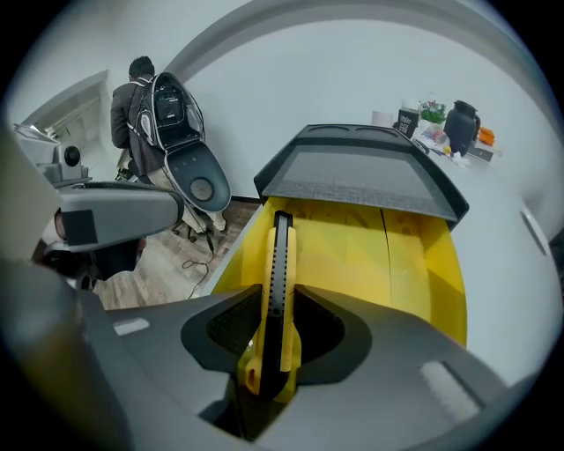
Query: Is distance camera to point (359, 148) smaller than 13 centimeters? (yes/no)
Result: no
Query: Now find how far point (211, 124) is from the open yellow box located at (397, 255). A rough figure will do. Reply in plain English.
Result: Going straight from the open yellow box located at (397, 255) to point (211, 124) covers 141 centimeters.
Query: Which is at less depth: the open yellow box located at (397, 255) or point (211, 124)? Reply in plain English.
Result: For the open yellow box located at (397, 255) versus point (211, 124), closer to the camera is the open yellow box located at (397, 255).
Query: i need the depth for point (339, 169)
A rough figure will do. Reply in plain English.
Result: Point (339, 169) sits 15 centimeters from the camera.
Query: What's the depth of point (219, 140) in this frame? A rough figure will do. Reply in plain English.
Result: From the viewpoint of this photo, point (219, 140) is 102 centimeters away.
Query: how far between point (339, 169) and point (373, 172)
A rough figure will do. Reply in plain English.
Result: distance from point (339, 169) to point (373, 172) is roughly 4 centimeters
